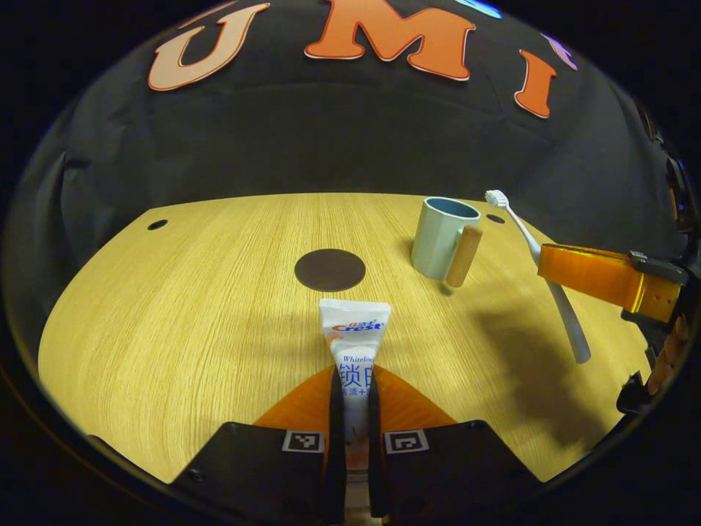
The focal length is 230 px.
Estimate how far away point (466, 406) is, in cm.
15.6
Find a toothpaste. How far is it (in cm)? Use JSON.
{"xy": [353, 320], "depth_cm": 14.1}
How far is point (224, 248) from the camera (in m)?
0.326
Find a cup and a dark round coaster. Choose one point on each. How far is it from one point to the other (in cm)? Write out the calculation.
Cup: at (447, 238), depth ~ 24.4 cm
Dark round coaster: at (331, 267), depth ~ 30.5 cm
Offset in the image plane ~ 14.0 cm
Depth offset = 30.5 - 24.4 = 6.1 cm
Distance = sqrt(offset in the image plane**2 + depth offset**2) = sqrt(14.0**2 + 6.1**2) = 15.3 cm
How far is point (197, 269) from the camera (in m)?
0.279
